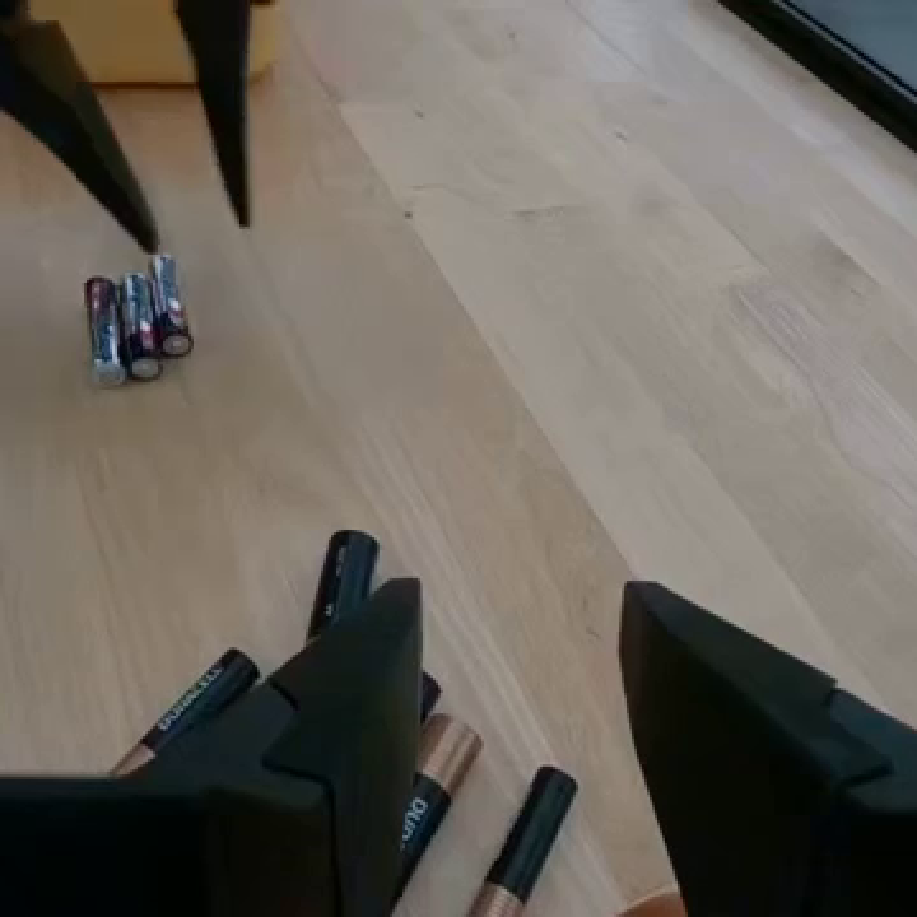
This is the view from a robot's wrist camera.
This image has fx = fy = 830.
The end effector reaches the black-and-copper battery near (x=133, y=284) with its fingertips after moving 0.115 metres to the left, 0.016 metres up and 0.182 metres forward.
